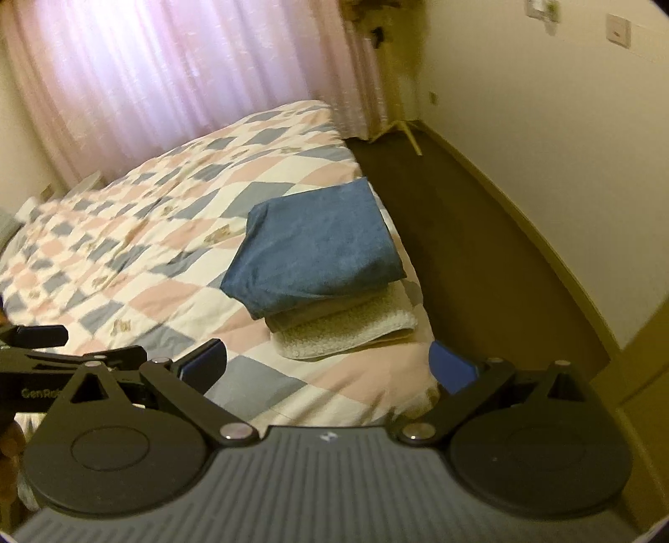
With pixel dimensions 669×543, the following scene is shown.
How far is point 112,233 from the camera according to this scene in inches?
39.54

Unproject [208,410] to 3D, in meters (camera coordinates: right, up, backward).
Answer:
(-0.028, -0.033, -0.063)

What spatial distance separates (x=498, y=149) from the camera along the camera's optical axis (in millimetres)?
1330

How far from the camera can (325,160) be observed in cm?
87.8

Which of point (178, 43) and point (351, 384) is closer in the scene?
point (351, 384)

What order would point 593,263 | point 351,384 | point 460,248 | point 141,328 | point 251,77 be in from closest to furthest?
point 351,384, point 141,328, point 593,263, point 460,248, point 251,77

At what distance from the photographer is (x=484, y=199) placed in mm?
1554

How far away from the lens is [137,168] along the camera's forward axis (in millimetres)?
1455

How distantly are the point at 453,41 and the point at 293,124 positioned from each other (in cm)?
102.2

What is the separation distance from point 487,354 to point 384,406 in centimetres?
77.4

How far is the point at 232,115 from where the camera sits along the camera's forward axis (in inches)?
75.24

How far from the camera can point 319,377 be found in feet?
1.513

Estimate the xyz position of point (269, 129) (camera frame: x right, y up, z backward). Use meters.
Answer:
(-0.265, 0.605, -1.261)

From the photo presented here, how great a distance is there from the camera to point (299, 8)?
4.741 feet

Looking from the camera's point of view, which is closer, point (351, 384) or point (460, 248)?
point (351, 384)

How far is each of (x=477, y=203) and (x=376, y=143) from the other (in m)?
0.963

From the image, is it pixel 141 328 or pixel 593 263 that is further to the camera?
pixel 593 263

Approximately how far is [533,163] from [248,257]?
1.253 metres

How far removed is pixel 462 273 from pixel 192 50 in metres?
2.054

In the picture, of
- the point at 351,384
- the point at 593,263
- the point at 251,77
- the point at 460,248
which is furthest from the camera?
the point at 251,77

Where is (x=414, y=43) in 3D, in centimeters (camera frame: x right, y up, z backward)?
(56.3, 147.7, -161.3)

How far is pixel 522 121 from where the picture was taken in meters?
1.043

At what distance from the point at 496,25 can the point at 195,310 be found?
1.520 m
